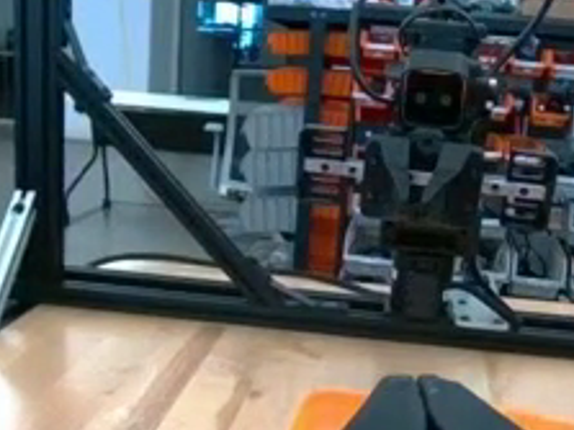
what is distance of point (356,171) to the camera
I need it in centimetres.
About 61.2 centimetres.
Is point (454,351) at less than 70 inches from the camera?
Yes.
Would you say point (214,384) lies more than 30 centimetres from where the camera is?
Yes.
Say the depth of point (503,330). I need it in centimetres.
About 74.8 centimetres.
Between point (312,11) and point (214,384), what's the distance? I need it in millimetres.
About 2243 millimetres.
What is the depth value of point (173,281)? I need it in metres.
About 0.832 metres.
